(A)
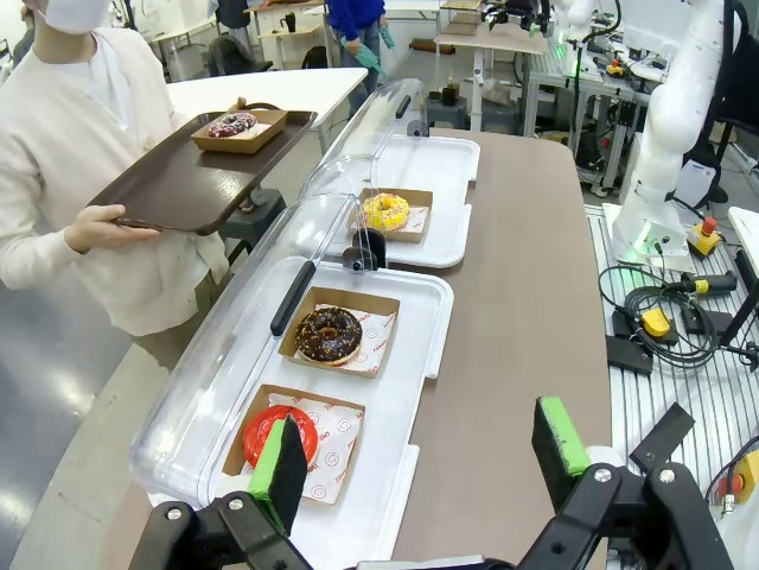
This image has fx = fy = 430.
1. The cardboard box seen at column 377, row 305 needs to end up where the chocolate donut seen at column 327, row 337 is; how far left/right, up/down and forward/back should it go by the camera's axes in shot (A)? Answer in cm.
6.8 cm left, 4.2 cm down, 5.1 cm back.
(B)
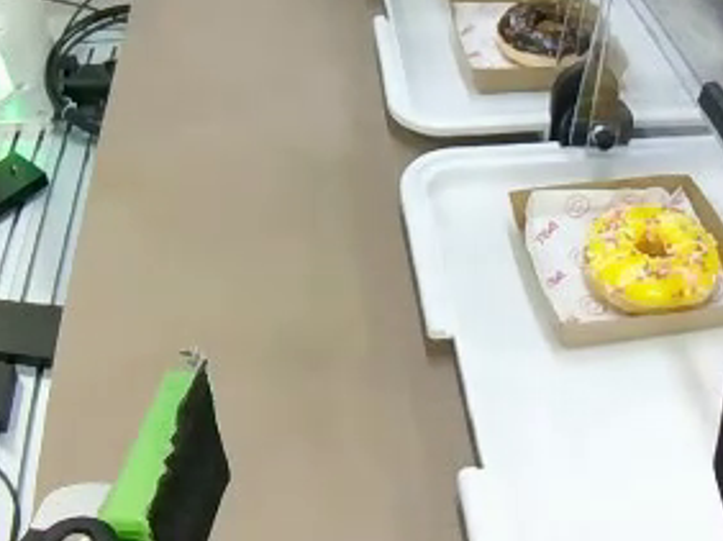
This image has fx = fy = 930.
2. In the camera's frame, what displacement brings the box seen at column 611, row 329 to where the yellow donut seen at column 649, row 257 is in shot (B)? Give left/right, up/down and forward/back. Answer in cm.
3.1 cm right, 4.2 cm up, 3.0 cm forward.
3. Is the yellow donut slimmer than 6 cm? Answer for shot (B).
Nope.
